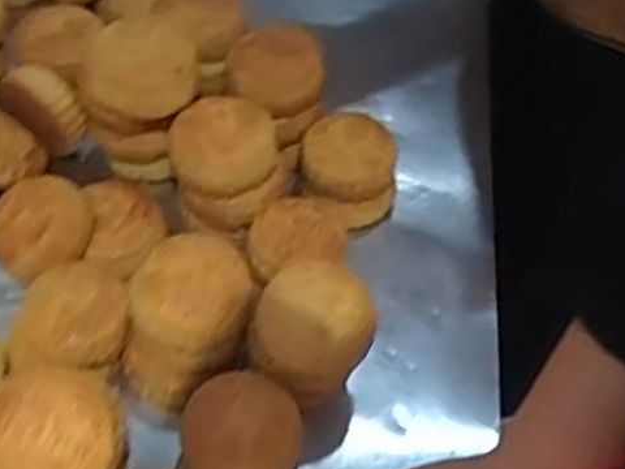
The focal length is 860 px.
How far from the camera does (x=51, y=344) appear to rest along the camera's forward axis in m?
0.52

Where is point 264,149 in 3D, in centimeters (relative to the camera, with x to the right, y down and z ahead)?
(-3.3, -5.9, 59.2)

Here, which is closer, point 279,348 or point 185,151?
point 279,348

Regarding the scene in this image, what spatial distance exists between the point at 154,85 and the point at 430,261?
9.20 inches

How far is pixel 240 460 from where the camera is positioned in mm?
483

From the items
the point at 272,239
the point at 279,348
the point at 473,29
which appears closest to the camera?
the point at 279,348

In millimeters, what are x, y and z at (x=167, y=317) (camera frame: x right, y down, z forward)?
(-85, 49, 507)

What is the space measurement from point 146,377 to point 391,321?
0.18 meters

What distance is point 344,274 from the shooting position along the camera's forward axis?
51.7 centimetres

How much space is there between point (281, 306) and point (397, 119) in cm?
26.0

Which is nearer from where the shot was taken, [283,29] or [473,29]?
[283,29]

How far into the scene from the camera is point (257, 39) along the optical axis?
62.8cm

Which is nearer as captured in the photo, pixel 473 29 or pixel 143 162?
pixel 143 162

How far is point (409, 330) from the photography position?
61.2 cm

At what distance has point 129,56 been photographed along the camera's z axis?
1.928 feet

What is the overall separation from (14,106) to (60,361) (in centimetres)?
21.8

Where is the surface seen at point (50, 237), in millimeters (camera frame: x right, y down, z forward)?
(-169, 2, 559)

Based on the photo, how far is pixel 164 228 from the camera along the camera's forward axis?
610 millimetres

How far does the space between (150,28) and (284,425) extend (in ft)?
0.95

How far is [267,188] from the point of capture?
1.949 ft

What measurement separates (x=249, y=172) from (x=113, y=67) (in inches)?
4.58

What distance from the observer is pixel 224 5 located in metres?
0.66

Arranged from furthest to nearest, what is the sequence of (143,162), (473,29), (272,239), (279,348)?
(473,29)
(143,162)
(272,239)
(279,348)
